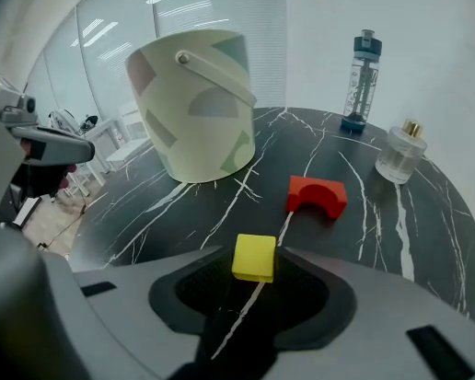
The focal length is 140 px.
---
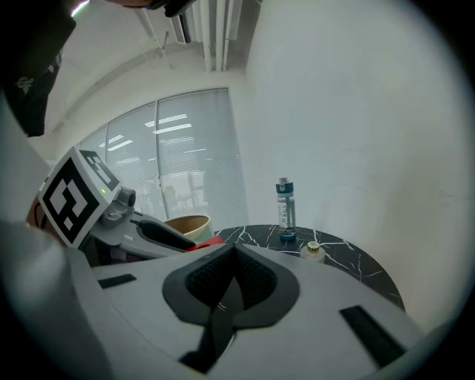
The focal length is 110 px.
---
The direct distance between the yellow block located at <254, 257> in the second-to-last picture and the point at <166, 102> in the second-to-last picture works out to 0.18 meters.
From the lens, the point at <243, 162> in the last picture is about 1.39 meters away.
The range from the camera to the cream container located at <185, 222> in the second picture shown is 0.36 meters.
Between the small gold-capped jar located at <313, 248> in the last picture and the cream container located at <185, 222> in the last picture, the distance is 0.39 meters.
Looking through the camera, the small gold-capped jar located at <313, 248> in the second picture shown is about 0.23 meters away.
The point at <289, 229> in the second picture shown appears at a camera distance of 0.42 meters.
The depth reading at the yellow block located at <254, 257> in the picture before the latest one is 0.11 meters.
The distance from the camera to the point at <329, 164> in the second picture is 0.44 meters.
